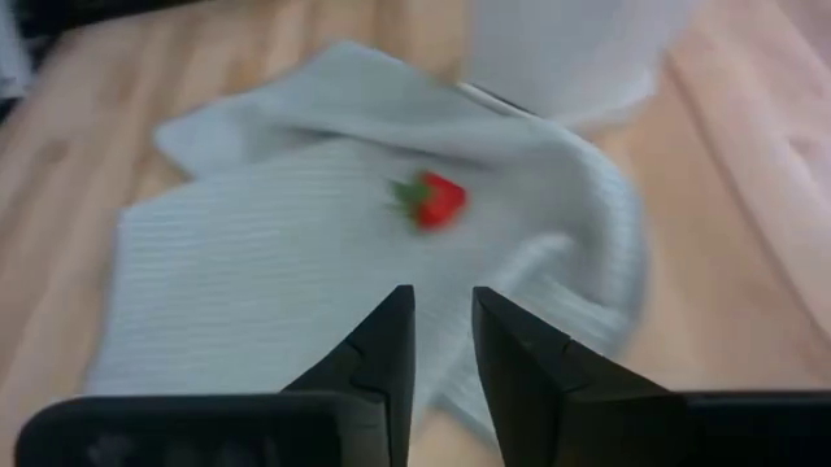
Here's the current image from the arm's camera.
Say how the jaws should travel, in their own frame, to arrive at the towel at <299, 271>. 79 mm left, 57 mm down, 134 mm forward.
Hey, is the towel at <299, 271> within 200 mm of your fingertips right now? Yes.
